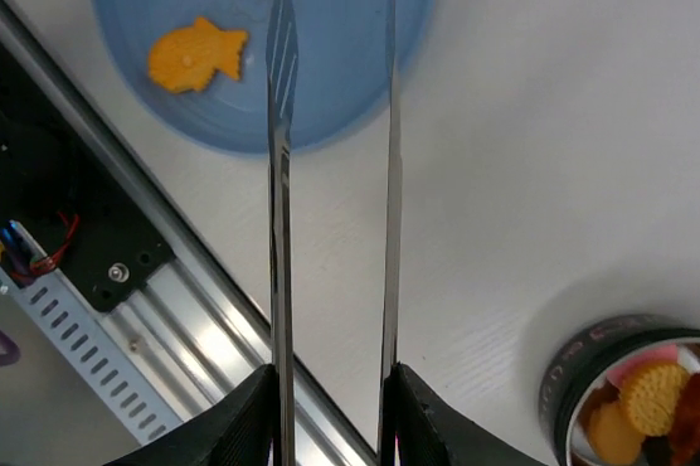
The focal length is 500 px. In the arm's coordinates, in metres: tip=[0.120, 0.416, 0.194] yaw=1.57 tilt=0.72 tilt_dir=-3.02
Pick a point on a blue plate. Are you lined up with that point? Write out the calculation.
Blue plate: pixel (340, 29)
Going straight down, the gripper lands at: (366, 290)
Gap right in the image ≈ -0.017 m
Gap up in the image ≈ 0.158 m
Image right, in the arm's axes = (cos(yaw), sin(yaw)) = (cos(1.57), sin(1.57)) = (0.001, 1.000)
Image up, in the arm's axes = (-sin(yaw), cos(yaw)) = (-1.000, 0.001)
Move = gap right * image right + gap up * image up = -0.017 * (0.001, 1.000) + 0.158 * (-1.000, 0.001) = (-0.158, -0.017) m
Target = tip + move = (0.120, 0.416) + (-0.158, -0.017) = (-0.038, 0.399) m
Distance to move = sqrt((-0.158)^2 + (-0.017)^2) = 0.159 m
Lined up (within 0.02 m)? 0.159 >= 0.02, so no
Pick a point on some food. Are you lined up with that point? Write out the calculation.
Food: pixel (186, 57)
Going straight down, the gripper lands at: (366, 290)
Gap right in the image ≈ -0.107 m
Gap up in the image ≈ 0.141 m
Image right, in the arm's axes = (cos(yaw), sin(yaw)) = (cos(1.57), sin(1.57)) = (0.001, 1.000)
Image up, in the arm's axes = (-sin(yaw), cos(yaw)) = (-1.000, 0.001)
Move = gap right * image right + gap up * image up = -0.107 * (0.001, 1.000) + 0.141 * (-1.000, 0.001) = (-0.141, -0.107) m
Target = tip + move = (0.120, 0.416) + (-0.141, -0.107) = (-0.021, 0.309) m
Distance to move = sqrt((-0.141)^2 + (-0.107)^2) = 0.177 m
Lined up (within 0.02 m)? 0.177 >= 0.02, so no
